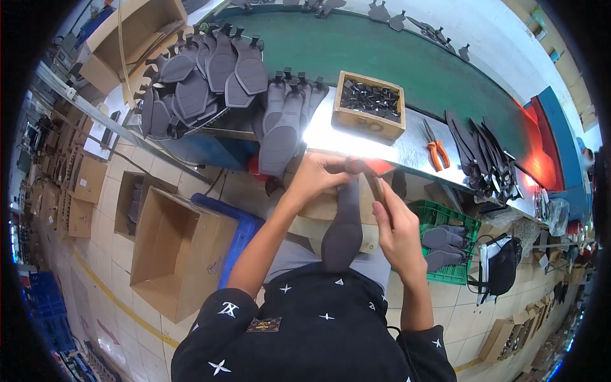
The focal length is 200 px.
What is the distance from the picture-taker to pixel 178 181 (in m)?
1.24

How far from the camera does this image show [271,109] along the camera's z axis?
44.7cm

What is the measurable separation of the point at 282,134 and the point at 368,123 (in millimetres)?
206

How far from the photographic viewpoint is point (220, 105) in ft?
1.26

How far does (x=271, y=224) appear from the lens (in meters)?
0.35

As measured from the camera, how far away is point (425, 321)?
0.27 meters

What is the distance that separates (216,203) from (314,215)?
0.76 metres

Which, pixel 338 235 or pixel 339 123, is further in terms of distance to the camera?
pixel 339 123

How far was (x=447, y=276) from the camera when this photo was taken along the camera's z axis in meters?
0.62

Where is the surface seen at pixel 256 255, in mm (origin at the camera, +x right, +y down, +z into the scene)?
(-101, 112, 353)

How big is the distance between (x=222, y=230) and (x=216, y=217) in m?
0.10

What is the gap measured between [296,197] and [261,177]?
93.0cm

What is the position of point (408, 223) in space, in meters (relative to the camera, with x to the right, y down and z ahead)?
(0.136, 0.036, 0.244)

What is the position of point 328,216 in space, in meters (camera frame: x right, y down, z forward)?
(0.039, 0.039, 0.402)

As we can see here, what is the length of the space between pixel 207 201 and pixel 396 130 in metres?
0.92

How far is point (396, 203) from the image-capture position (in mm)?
259

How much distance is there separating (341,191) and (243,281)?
27.5cm

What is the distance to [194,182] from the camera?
1254mm

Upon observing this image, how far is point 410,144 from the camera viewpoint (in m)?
0.47
